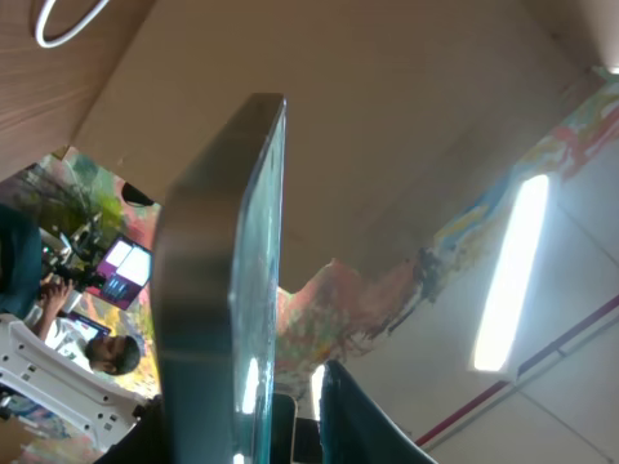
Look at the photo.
Ranking point (x=397, y=102) and point (x=580, y=401) by depth, the farther comes out as point (x=580, y=401).
In this photo, of point (x=393, y=66) and point (x=464, y=360), the one closer to the camera is point (x=393, y=66).
The estimated depth of point (x=546, y=244) from the camera is 2.54m.
From the lens, point (x=568, y=316) is about 2.63m away.
Straight-line distance, point (x=451, y=422) to point (x=580, y=401): 0.71m.
